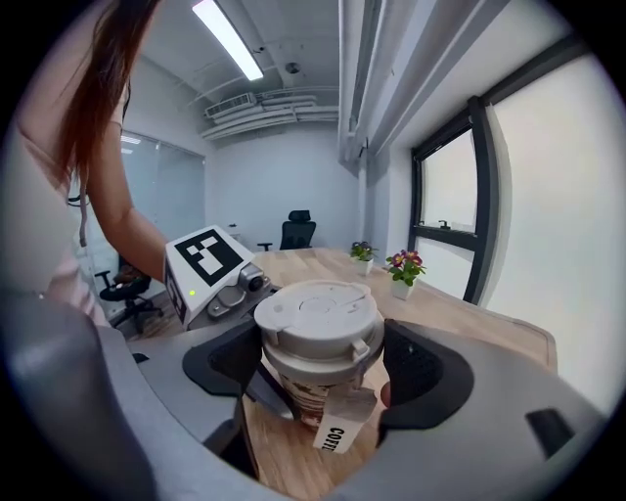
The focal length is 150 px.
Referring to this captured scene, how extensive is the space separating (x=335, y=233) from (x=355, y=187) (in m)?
0.895

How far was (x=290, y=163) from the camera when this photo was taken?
8.097 ft

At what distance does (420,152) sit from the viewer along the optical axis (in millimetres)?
1176

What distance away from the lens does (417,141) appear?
112.2 cm

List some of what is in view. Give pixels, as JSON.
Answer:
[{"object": "paper label", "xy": [345, 427]}]

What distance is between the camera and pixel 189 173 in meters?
2.079

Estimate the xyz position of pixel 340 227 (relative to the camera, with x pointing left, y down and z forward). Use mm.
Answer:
(-389, -383, 2623)

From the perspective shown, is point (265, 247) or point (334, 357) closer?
point (334, 357)

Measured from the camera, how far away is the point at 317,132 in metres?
2.314

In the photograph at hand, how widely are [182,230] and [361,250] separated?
3.069m

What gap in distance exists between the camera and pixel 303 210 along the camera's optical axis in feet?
7.198

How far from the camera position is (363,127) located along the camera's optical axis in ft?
4.246

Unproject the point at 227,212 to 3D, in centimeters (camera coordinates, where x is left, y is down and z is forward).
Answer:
(189.4, -74.2, 271.7)

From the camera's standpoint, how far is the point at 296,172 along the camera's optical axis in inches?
98.08

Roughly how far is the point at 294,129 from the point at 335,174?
1211 mm

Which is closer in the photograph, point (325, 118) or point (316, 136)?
point (325, 118)

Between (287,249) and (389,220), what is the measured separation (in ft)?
4.684

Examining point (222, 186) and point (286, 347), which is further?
point (222, 186)
